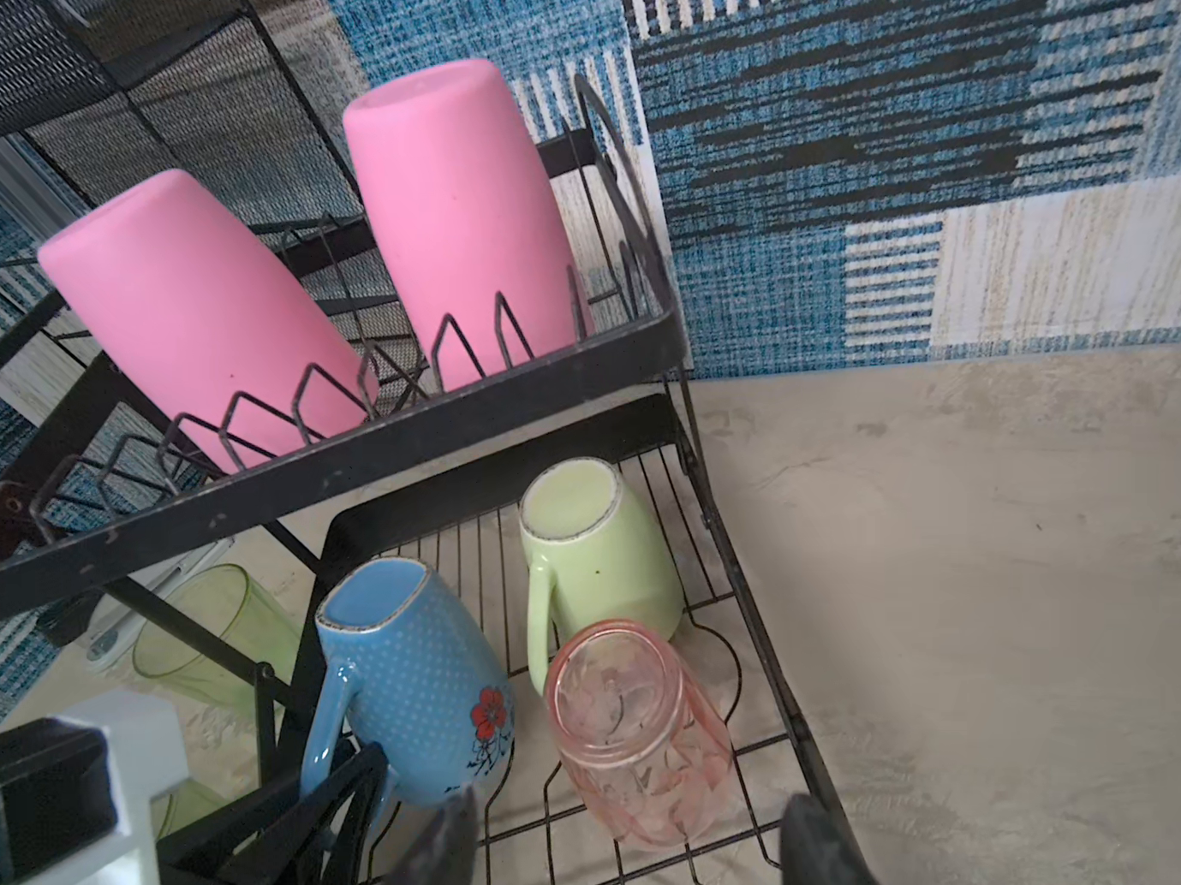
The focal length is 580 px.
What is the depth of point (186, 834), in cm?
23.0
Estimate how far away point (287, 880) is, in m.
0.223
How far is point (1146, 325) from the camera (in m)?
0.453
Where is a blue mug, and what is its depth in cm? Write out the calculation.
Pixel: (418, 686)
Opposite edges: (403, 799), (424, 565)
Span in pixels = sqrt((424 - 403)^2 + (799 - 565)^2) = 235 px
True span: about 11.6 cm
Depth = focal length * true span / span in pixels = 580 * 11.6 / 235 = 28.6 cm
